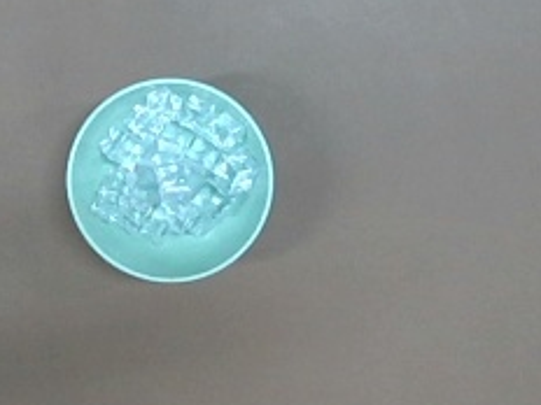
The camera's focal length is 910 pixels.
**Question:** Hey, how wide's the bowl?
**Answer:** 5.4 inches

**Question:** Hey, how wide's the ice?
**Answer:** 4.3 inches

